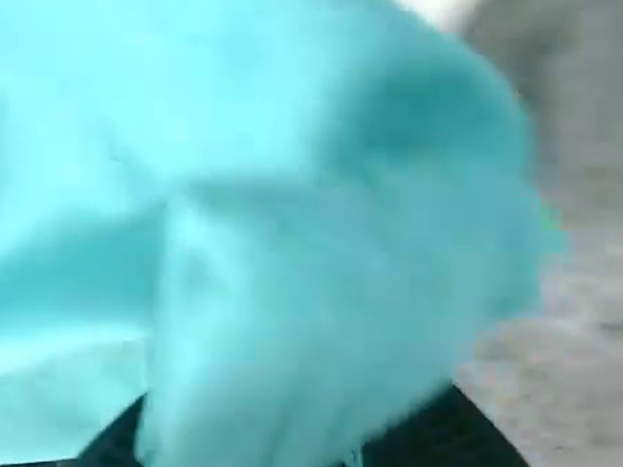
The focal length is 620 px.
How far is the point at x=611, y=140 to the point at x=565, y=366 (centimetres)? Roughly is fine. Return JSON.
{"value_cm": 8}
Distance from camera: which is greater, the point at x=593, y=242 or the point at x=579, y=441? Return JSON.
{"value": "point at x=579, y=441"}
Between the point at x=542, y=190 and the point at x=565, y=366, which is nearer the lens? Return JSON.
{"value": "point at x=542, y=190"}
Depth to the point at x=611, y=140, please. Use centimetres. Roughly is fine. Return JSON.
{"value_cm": 11}
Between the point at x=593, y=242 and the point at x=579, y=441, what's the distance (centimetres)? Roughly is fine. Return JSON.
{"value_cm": 9}
